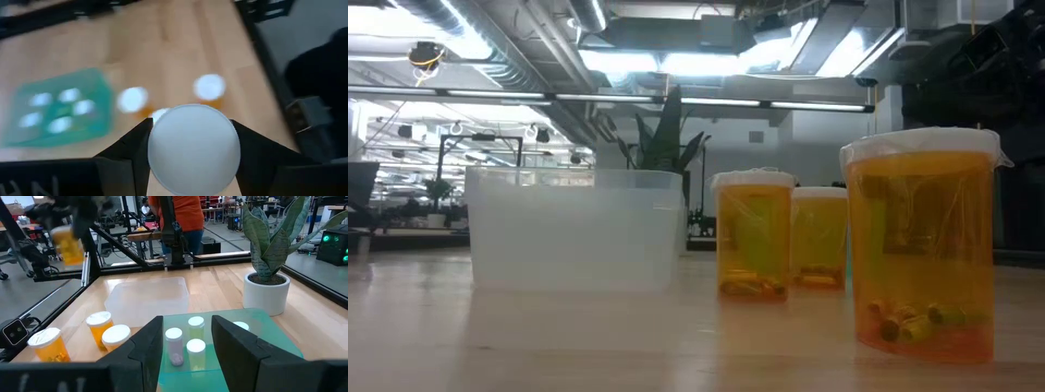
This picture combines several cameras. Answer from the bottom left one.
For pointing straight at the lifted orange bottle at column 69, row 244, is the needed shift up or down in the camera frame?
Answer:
up
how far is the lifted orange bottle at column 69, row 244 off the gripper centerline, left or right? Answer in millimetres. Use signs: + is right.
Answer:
-198
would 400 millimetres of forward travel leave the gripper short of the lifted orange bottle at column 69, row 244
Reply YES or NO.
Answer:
NO
